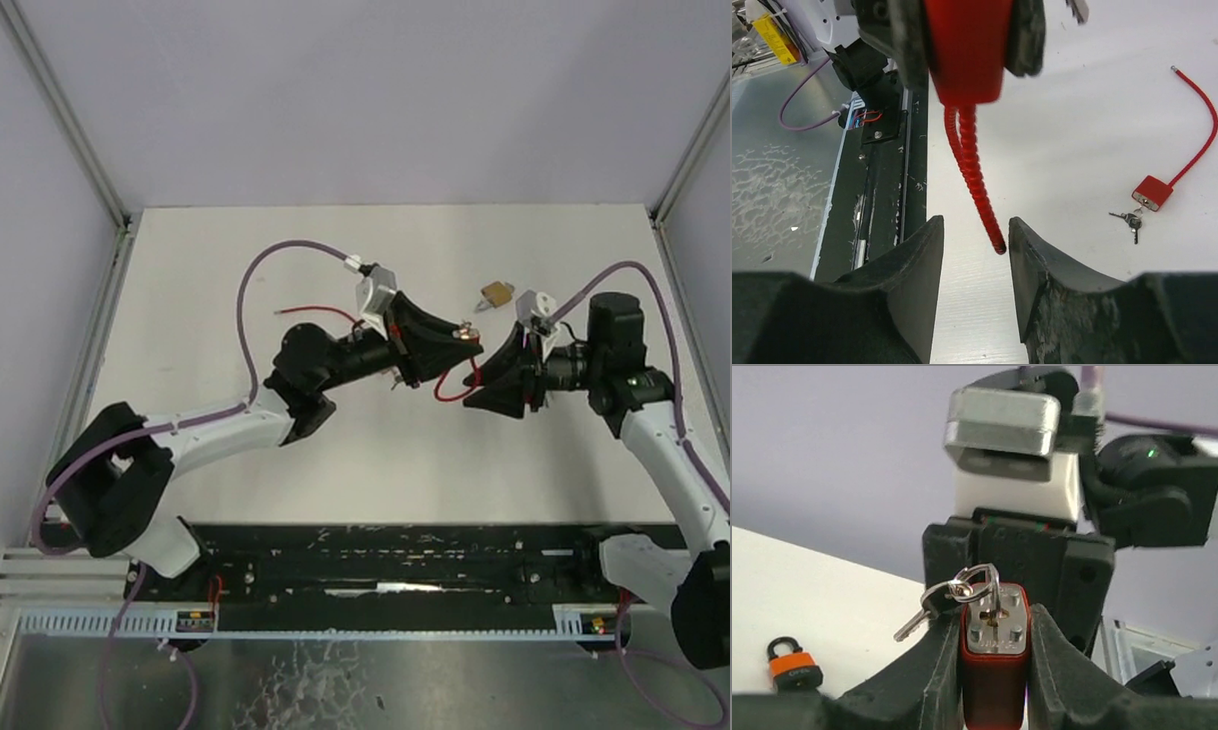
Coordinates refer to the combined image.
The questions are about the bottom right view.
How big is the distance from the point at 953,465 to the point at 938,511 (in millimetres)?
80

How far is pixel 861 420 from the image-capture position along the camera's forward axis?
0.648 m

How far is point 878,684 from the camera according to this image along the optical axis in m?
0.083

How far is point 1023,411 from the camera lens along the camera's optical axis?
0.550ft

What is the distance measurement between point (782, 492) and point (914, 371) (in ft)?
0.954

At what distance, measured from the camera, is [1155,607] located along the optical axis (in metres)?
0.731

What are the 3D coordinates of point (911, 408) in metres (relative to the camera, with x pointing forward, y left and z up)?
(0.631, 0.089, 0.196)

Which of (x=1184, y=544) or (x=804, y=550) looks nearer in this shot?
(x=1184, y=544)

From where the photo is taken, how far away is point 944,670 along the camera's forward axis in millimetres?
90

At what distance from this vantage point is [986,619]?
118 mm

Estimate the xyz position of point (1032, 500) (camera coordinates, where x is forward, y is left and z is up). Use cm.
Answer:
(20.1, -2.6, 2.2)

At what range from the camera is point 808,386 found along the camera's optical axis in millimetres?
637

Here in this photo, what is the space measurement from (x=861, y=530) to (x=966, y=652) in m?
0.647

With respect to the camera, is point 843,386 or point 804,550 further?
point 804,550

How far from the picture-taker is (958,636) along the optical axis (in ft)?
0.372

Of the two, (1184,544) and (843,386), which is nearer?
(1184,544)
